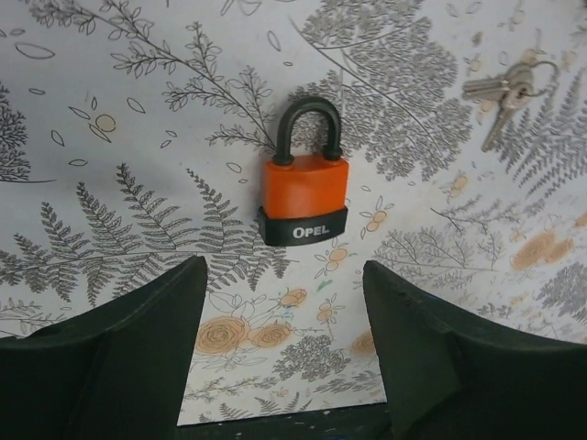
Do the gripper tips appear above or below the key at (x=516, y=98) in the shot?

Below

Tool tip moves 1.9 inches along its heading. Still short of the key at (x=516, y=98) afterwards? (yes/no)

Yes

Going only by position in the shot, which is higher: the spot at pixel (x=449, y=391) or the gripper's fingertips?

The gripper's fingertips

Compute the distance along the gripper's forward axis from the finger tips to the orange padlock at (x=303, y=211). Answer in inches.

About 1.4 inches

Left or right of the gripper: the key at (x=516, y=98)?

Right

